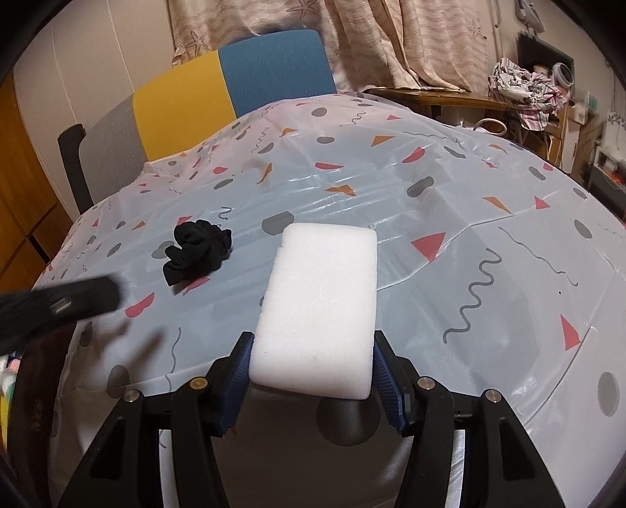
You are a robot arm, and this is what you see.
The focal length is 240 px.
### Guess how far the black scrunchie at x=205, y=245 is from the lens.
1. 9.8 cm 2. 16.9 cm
2. 16.9 cm

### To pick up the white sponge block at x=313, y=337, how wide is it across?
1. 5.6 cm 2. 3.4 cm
1. 5.6 cm

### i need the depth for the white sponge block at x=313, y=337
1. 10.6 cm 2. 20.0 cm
1. 10.6 cm

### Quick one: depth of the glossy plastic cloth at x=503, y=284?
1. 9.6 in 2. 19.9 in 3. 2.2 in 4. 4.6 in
4. 4.6 in

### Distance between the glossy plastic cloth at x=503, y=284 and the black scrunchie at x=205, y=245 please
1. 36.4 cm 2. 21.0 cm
2. 21.0 cm

